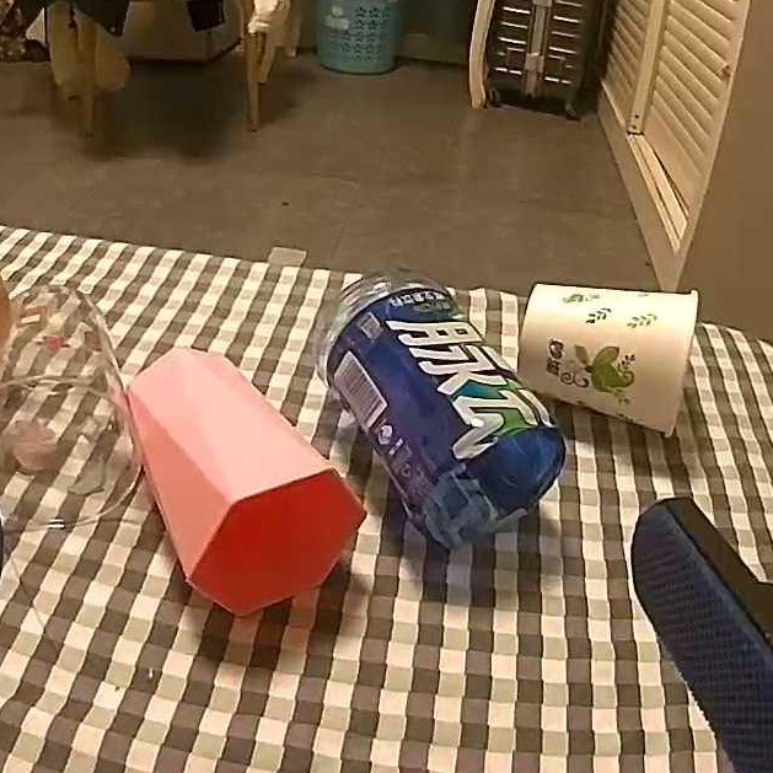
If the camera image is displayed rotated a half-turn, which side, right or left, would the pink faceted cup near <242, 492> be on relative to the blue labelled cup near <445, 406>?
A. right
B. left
A
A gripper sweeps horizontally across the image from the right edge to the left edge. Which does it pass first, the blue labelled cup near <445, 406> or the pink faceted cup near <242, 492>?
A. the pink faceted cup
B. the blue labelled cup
B
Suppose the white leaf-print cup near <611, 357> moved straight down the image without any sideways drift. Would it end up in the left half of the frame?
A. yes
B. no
B
